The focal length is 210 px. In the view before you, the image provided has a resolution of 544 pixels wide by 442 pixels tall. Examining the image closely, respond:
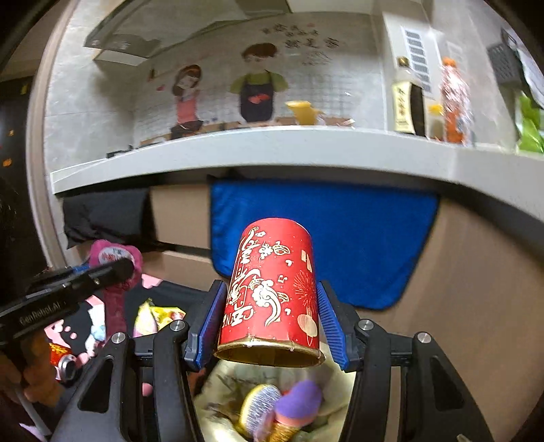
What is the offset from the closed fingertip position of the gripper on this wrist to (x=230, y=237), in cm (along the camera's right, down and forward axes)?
(-7.2, -2.4, 22.7)

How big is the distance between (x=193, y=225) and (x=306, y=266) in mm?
318

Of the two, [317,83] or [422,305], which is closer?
[422,305]

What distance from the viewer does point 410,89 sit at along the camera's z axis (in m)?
0.328

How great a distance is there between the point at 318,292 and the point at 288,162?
202mm

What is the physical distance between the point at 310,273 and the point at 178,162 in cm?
30.2

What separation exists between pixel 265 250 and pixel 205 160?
24.1 centimetres

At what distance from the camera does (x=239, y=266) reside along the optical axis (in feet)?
0.374

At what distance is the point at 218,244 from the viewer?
367 mm

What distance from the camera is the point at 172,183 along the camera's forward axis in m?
0.366

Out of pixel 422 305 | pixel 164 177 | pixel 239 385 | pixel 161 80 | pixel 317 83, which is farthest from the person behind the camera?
pixel 161 80

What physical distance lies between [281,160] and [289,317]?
22.8cm

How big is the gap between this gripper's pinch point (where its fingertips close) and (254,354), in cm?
4.4

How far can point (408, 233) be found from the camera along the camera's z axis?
0.880 ft

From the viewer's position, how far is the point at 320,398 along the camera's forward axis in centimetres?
25.7

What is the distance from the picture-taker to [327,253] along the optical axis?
1.043ft

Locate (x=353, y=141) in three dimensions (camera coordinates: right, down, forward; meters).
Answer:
(0.104, -0.112, 0.234)

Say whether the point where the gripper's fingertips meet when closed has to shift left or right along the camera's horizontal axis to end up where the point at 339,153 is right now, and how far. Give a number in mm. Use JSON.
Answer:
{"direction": "right", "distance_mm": 86}

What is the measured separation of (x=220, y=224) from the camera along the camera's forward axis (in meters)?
0.352

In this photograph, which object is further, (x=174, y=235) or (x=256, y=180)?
(x=174, y=235)

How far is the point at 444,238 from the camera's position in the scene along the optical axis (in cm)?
24.7

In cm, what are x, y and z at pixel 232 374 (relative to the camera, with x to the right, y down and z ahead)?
(-5.9, 22.0, 26.1)

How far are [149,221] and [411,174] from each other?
19.61 inches

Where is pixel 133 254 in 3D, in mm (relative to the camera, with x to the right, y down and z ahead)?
(-117, 21, 150)

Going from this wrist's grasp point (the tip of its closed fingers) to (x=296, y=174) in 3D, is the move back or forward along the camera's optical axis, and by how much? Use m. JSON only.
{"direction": "forward", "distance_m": 0.172}

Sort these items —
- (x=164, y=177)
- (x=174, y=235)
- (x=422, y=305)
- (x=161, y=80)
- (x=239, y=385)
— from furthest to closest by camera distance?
1. (x=161, y=80)
2. (x=174, y=235)
3. (x=164, y=177)
4. (x=422, y=305)
5. (x=239, y=385)
